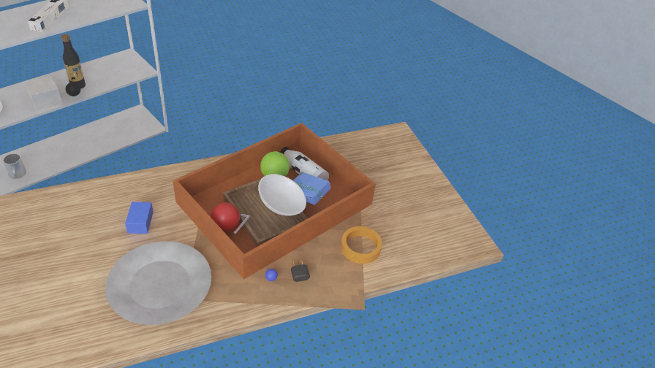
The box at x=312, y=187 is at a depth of 1.45 m.
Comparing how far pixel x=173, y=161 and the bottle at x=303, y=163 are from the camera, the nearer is the bottle at x=303, y=163.
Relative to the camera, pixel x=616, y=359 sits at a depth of 2.08 m.
